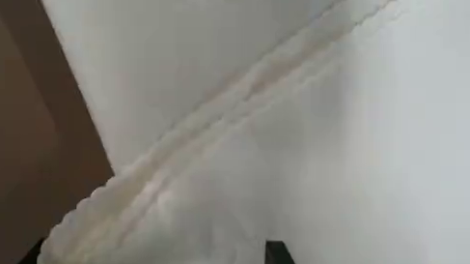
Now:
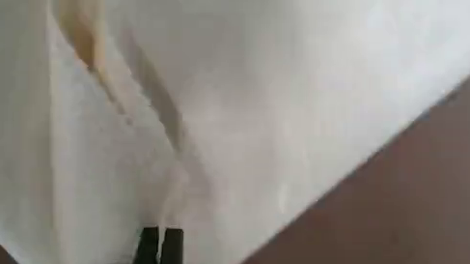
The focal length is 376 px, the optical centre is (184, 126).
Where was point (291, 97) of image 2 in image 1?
out of view
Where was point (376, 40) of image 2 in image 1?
out of view
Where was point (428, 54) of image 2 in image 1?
out of view
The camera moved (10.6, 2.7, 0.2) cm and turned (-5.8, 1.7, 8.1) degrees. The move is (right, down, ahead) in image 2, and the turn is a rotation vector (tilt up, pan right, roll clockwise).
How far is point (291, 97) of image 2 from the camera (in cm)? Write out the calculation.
Same point in image 1: out of view, so can't triangulate
Estimated depth ≈ 19.2 cm
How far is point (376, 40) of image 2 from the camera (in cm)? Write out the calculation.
Same point in image 1: out of view, so can't triangulate
Estimated depth ≈ 19.5 cm
